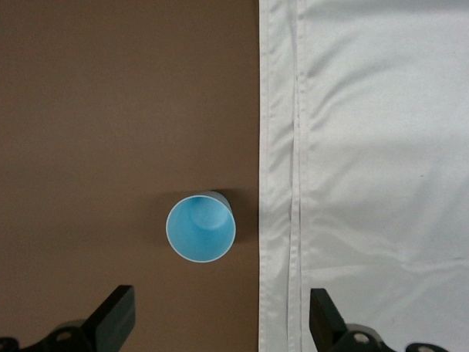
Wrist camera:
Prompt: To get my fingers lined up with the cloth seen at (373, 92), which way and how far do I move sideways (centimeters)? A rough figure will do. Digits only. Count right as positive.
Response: +18

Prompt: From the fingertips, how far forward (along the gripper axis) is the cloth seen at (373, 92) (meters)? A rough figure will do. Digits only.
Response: 0.23

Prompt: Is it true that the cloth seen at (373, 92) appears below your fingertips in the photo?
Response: no

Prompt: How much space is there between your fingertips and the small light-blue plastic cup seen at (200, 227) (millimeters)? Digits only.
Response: 250

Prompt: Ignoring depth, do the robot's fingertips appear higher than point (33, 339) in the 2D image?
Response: yes

